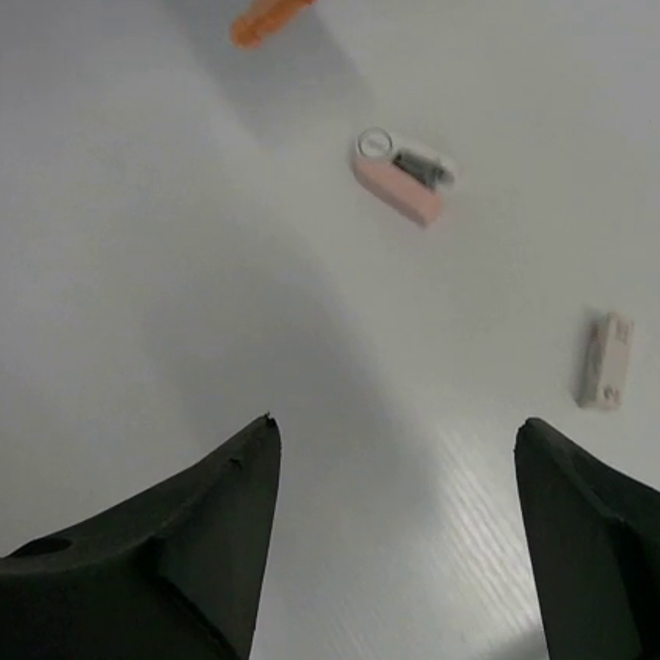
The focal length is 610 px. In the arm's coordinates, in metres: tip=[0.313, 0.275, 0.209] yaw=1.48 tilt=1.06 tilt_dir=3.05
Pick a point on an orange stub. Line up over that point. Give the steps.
Orange stub: pixel (279, 14)
Where the gripper would land: (399, 452)
Gap right in the picture ≈ -0.050 m
Gap up in the picture ≈ 0.173 m
Picture right, in the arm's axes = (cos(yaw), sin(yaw)) = (cos(1.48), sin(1.48)) = (0.091, 0.996)
Picture up, in the arm's axes = (-sin(yaw), cos(yaw)) = (-0.996, 0.091)
Move = gap right · picture right + gap up · picture up = -0.050 · (0.091, 0.996) + 0.173 · (-0.996, 0.091) = (-0.177, -0.034) m
New position = tip + move = (0.313, 0.275) + (-0.177, -0.034) = (0.136, 0.241) m
Distance to move = √((-0.177)² + (-0.034)²) = 0.180 m
Lined up before the move (within 0.02 m)? 0.180 ≥ 0.02, so no
